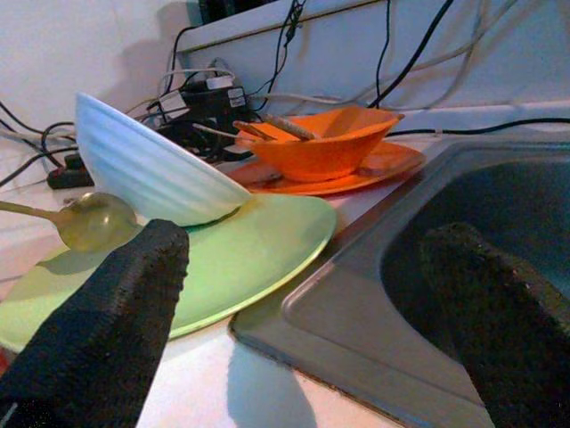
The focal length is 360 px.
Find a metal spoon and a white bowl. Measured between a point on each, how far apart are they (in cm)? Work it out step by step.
Metal spoon: pixel (100, 222), depth ≈ 24.5 cm
White bowl: pixel (134, 164), depth ≈ 24.7 cm
Difference across the image ≈ 4.6 cm
Depth difference = 24.7 − 24.5 = 0.2 cm
Total distance = √(difference across the image² + depth difference²) = √(4.6² + 0.2²) = 4.6 cm
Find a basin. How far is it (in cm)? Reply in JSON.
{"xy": [357, 321], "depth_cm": 18.4}
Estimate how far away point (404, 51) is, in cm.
51.0
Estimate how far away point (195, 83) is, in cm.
72.9
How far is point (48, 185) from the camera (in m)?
0.58
